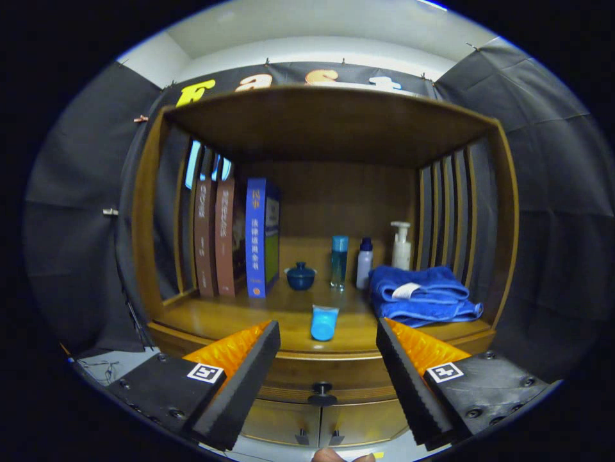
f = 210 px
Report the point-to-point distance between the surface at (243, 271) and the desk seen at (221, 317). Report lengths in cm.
Around 16.9 cm, point to point.
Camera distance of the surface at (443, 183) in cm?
About 39.3 cm.
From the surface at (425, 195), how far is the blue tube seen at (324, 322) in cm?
About 45.8 cm apart.
